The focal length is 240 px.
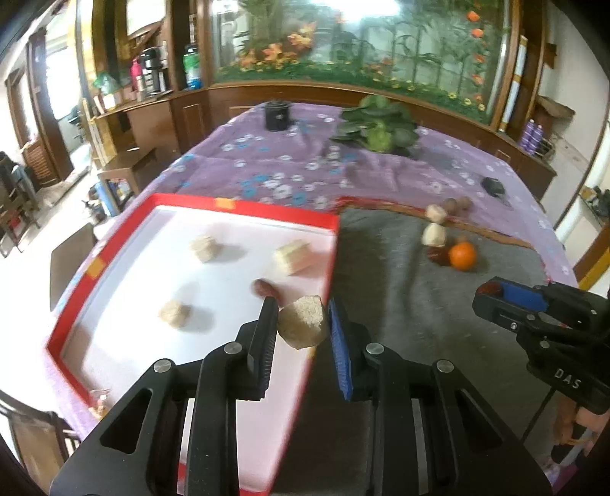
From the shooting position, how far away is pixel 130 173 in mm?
971

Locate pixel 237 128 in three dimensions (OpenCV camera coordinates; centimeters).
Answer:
(-15.1, -28.1, 48.1)

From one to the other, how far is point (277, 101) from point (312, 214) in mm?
373

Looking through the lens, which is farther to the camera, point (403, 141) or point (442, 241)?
point (403, 141)

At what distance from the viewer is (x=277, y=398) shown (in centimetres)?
14.8

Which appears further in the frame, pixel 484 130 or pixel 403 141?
pixel 484 130

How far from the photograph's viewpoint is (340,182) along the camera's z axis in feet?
1.127

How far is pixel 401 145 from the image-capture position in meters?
0.376

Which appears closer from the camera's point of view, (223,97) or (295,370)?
(295,370)

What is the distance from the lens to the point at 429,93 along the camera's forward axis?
987 millimetres

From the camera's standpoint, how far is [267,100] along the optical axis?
113.9 centimetres

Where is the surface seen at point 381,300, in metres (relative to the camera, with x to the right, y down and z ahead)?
(0.075, 0.049, 0.211)

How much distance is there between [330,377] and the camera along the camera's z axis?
0.531 feet

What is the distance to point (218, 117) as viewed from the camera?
4.113 ft

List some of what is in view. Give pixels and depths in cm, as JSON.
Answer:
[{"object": "tan crumbly block", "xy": [302, 322], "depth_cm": 10.9}, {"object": "grey mat", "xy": [412, 305], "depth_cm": 20.8}, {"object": "red-rimmed tray", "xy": [244, 208], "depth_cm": 26.4}]

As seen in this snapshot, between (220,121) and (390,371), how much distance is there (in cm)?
158.0

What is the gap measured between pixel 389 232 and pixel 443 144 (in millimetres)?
467

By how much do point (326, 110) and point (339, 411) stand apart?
69.2 centimetres
